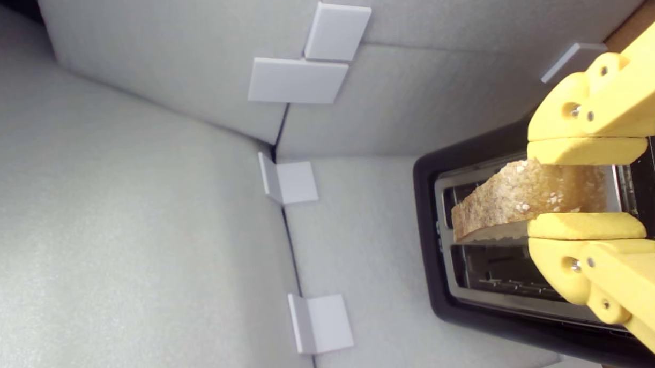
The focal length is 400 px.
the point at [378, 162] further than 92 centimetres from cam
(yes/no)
no

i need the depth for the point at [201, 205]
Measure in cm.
47.4 centimetres

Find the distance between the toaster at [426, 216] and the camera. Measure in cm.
56.5 centimetres

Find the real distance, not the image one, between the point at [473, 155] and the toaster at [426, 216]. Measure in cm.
11.1 centimetres

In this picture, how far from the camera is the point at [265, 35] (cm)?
46.0 centimetres

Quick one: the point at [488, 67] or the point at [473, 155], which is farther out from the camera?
the point at [488, 67]

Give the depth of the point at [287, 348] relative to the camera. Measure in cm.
47.7 centimetres

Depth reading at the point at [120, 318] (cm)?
33.5 centimetres

